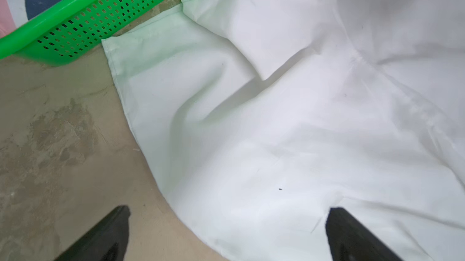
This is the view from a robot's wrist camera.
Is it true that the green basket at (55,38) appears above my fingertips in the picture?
yes
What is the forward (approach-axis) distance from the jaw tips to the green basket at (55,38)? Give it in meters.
0.162
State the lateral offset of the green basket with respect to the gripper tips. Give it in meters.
0.190 left
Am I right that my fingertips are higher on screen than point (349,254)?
yes
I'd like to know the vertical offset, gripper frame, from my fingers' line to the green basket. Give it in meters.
0.044 up
